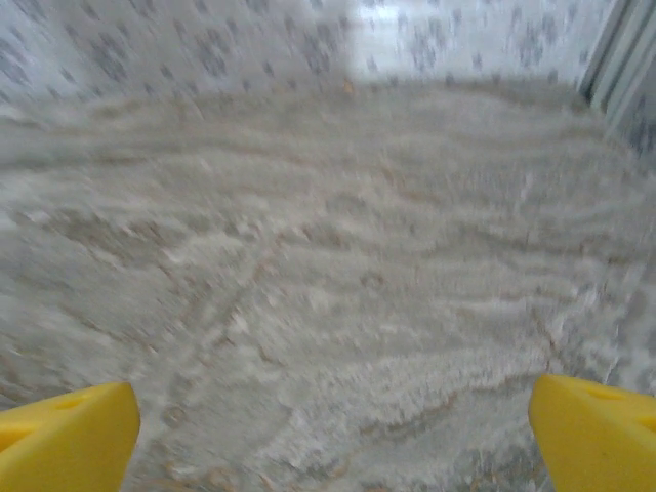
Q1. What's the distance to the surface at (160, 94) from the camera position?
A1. 446mm

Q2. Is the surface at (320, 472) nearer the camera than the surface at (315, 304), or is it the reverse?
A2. the surface at (320, 472)

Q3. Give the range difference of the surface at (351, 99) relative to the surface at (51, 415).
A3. 349mm

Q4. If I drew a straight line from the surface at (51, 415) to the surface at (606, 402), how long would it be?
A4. 104mm

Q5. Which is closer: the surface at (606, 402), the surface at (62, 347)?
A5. the surface at (606, 402)

